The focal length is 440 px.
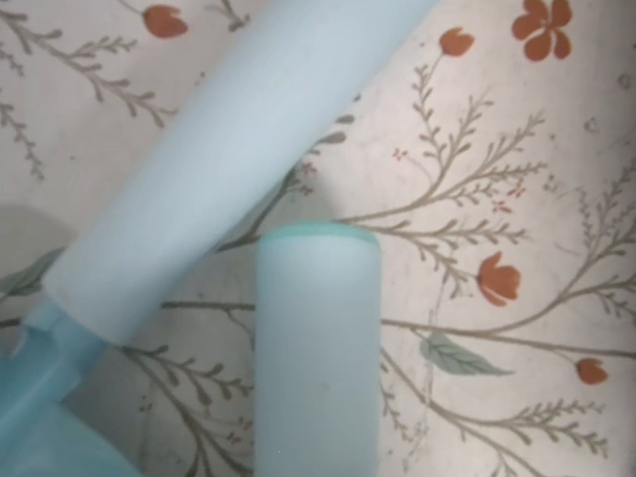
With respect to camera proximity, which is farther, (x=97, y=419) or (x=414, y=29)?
(x=414, y=29)

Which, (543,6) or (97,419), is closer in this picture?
(97,419)

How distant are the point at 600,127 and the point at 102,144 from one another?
0.394 ft

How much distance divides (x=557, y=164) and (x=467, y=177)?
0.91 inches

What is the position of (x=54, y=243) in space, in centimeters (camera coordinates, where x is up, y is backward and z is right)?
(-0.2, -9.8, -5.9)

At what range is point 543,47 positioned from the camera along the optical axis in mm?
117

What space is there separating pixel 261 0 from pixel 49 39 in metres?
0.049

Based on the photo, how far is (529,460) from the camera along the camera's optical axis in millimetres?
102

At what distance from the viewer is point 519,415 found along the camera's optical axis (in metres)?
0.104

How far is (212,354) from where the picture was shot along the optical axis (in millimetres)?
98

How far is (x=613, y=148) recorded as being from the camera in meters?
0.115

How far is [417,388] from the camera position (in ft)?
0.334

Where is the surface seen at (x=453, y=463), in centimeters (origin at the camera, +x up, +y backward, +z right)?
(-5.0, -10.0, 3.2)

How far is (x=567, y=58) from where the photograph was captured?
11.7 cm

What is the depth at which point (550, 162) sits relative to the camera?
0.113 metres

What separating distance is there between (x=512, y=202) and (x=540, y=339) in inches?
1.26
